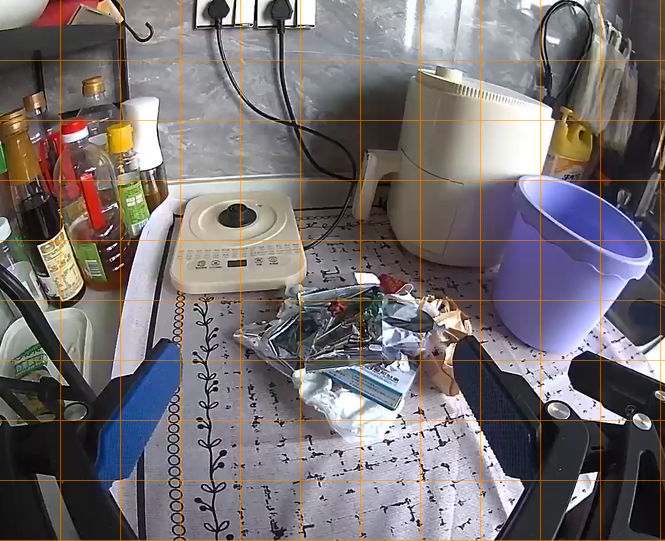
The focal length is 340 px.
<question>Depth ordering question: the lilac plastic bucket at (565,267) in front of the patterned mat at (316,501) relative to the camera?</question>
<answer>no</answer>
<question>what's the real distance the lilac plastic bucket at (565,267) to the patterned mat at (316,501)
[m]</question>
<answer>0.312 m</answer>
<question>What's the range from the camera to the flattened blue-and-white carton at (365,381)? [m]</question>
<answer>0.289 m</answer>
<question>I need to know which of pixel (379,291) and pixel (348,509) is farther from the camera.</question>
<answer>pixel (379,291)</answer>
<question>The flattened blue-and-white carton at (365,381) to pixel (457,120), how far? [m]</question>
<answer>0.304 m</answer>
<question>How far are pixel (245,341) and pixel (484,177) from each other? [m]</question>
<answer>0.343 m</answer>
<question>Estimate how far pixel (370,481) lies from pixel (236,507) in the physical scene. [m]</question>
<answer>0.112 m</answer>
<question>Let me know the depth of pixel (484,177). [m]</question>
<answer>0.390 m</answer>
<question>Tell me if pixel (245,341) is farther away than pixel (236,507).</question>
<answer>yes</answer>
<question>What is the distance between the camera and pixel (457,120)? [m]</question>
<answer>0.358 m</answer>
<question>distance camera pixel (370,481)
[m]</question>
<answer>0.248 m</answer>
